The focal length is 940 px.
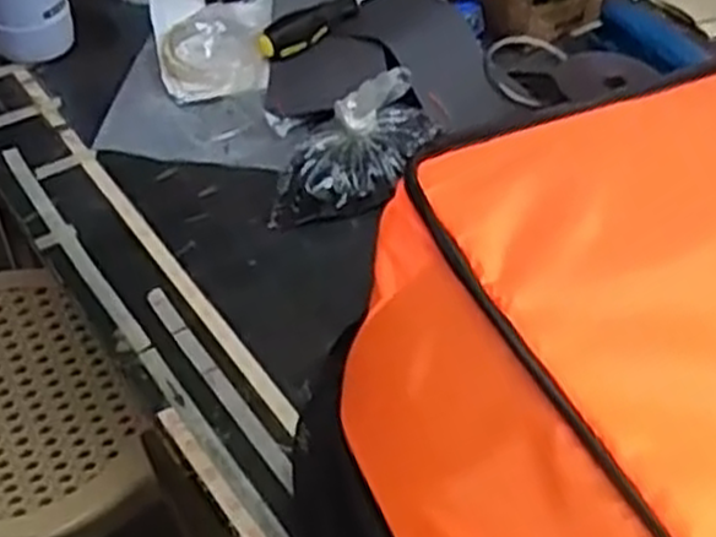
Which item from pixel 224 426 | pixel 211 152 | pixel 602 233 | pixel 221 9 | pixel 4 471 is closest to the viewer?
pixel 602 233

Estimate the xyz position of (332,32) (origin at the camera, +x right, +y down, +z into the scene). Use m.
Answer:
(-0.023, -0.219, 0.874)

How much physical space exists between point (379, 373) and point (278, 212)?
0.290 m

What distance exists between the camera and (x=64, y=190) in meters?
0.787

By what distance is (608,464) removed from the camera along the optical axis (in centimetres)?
38.3

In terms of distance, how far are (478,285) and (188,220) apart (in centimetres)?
35.8

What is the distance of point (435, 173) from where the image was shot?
0.496 meters

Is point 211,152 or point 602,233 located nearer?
point 602,233

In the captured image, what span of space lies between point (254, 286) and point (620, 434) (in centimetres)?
36.0

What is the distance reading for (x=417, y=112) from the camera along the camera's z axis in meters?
0.770

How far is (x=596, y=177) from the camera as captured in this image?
48.9cm

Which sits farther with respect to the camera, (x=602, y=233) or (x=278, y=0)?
(x=278, y=0)

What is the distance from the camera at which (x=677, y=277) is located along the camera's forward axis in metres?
0.455

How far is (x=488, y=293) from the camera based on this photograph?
17.19 inches

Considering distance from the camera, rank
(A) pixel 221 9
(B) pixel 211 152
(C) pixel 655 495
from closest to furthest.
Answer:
(C) pixel 655 495 < (B) pixel 211 152 < (A) pixel 221 9

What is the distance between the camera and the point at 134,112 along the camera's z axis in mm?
843

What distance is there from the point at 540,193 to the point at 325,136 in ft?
1.038

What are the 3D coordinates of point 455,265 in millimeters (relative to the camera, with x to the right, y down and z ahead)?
(48, -1, 455)

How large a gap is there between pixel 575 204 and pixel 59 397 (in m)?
0.771

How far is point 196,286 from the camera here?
0.689m

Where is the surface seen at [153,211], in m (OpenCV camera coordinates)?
(-0.166, -0.046, 0.763)

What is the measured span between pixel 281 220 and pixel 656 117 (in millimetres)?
311
